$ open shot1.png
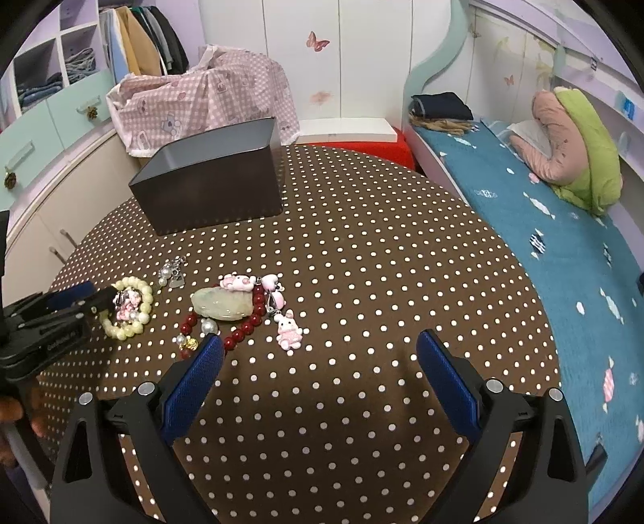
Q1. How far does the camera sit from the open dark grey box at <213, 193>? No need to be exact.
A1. The camera sees the open dark grey box at <213, 193> at a depth of 8 inches.

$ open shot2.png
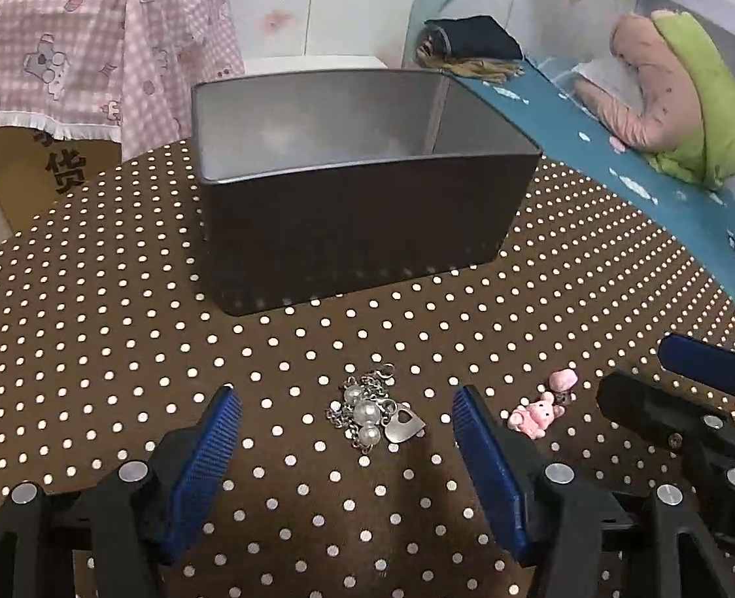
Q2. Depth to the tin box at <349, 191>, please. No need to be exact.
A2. The tin box at <349, 191> is at a depth of 5 inches.

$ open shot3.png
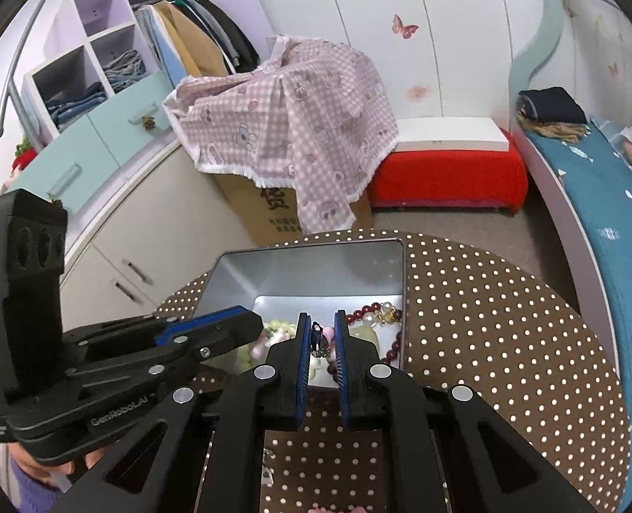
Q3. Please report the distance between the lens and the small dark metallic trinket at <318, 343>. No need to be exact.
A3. The z-distance from the camera to the small dark metallic trinket at <318, 343> is 5 inches.

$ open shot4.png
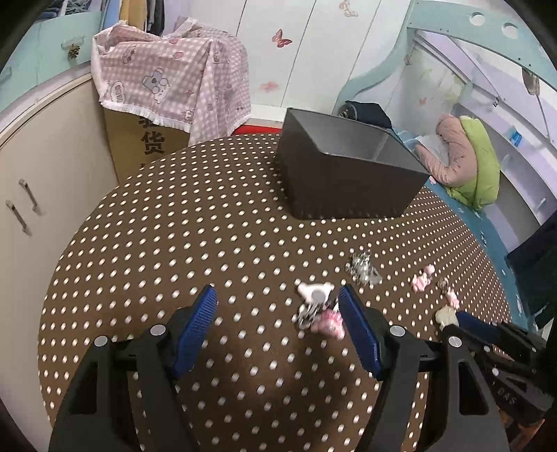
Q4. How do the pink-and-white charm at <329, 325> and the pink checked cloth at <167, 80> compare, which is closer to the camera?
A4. The nearer to the camera, of the pink-and-white charm at <329, 325> and the pink checked cloth at <167, 80>, is the pink-and-white charm.

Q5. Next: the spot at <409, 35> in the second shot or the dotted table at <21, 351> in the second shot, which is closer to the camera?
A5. Measured from the camera, the closer of the spot at <409, 35> in the second shot and the dotted table at <21, 351> in the second shot is the dotted table at <21, 351> in the second shot.

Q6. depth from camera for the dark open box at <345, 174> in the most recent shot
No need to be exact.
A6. The camera sees the dark open box at <345, 174> in the most recent shot at a depth of 6 inches.

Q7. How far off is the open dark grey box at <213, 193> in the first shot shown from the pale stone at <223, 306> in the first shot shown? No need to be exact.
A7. Straight-line distance, the pale stone at <223, 306> in the first shot shown to the open dark grey box at <213, 193> in the first shot shown: 4 inches.

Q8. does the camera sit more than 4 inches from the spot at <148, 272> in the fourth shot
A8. Yes

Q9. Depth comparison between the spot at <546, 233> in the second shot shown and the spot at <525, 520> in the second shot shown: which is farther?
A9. Comparing the spot at <546, 233> in the second shot shown with the spot at <525, 520> in the second shot shown, the object at greater depth is the spot at <546, 233> in the second shot shown.

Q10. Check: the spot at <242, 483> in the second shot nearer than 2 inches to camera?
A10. No

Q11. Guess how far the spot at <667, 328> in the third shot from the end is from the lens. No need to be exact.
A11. Relative to the camera, the spot at <667, 328> in the third shot from the end sits at a depth of 8 inches.

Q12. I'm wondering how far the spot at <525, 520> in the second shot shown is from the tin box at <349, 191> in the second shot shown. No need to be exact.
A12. The vector from the tin box at <349, 191> in the second shot shown to the spot at <525, 520> in the second shot shown has a length of 4 inches.

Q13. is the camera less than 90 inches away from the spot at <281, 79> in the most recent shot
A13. Yes

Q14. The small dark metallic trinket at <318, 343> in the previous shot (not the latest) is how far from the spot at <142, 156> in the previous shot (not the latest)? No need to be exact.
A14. distance from the spot at <142, 156> in the previous shot (not the latest) to the small dark metallic trinket at <318, 343> in the previous shot (not the latest) is roughly 38 inches

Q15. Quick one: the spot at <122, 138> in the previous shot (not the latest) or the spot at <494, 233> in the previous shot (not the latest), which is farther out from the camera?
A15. Depth comparison of the spot at <494, 233> in the previous shot (not the latest) and the spot at <122, 138> in the previous shot (not the latest): the farther is the spot at <494, 233> in the previous shot (not the latest).

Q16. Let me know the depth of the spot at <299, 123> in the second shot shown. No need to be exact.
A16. From the look of it, the spot at <299, 123> in the second shot shown is 8 inches from the camera.

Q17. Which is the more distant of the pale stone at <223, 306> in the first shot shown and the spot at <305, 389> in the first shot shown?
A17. For the pale stone at <223, 306> in the first shot shown versus the spot at <305, 389> in the first shot shown, the deeper object is the pale stone at <223, 306> in the first shot shown.

